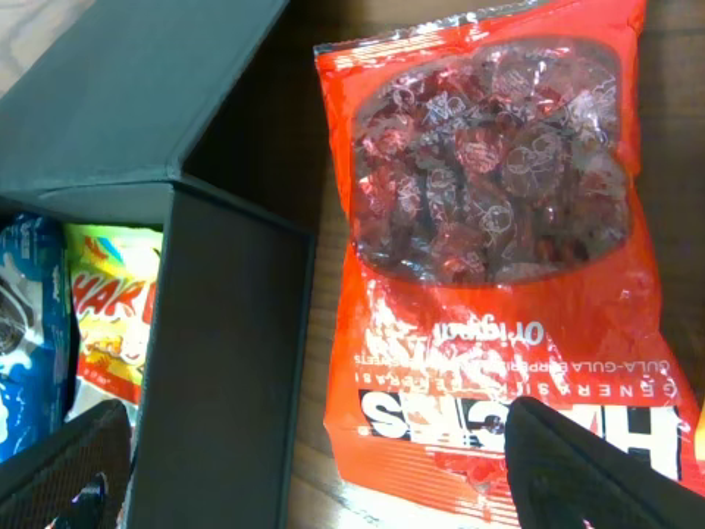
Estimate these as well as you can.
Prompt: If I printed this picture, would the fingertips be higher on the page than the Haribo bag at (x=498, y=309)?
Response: no

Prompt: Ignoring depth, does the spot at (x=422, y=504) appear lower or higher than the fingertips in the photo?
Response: lower

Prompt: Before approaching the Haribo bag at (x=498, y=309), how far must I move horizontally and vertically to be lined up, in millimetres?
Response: 54 to the right and 2 up

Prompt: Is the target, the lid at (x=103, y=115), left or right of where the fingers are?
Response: left

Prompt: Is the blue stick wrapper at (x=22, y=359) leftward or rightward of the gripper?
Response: left

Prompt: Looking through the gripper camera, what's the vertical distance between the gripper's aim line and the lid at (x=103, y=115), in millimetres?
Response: 45 up

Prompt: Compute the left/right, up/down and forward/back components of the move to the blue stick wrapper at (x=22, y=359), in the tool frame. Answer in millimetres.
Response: 144 to the left, 71 down and 122 forward

